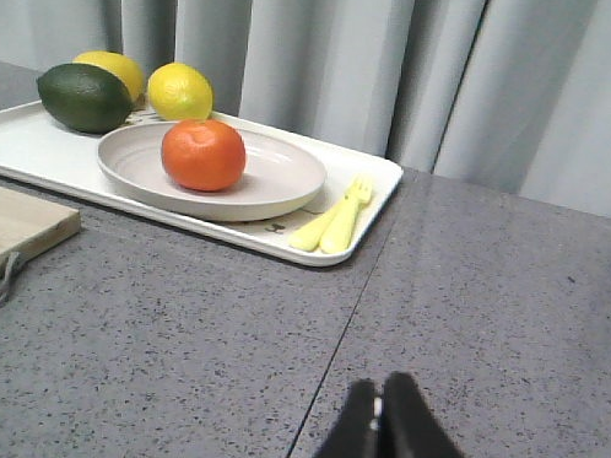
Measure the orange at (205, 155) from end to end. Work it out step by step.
Actual size ~ 6.9 cm
Edge pixels: (161, 155), (245, 155)
Size in pixels = 245 - 161 = 84 px
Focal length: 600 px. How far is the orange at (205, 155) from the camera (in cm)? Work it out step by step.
Depth = focal length * actual size / size in pixels = 600 * 6.9 / 84 = 49.3 cm
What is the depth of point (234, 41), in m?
0.72
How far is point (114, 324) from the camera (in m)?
0.35
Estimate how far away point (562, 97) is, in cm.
66.4
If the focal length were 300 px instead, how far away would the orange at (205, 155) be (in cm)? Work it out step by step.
Depth = focal length * actual size / size in pixels = 300 * 6.9 / 84 = 24.6 cm
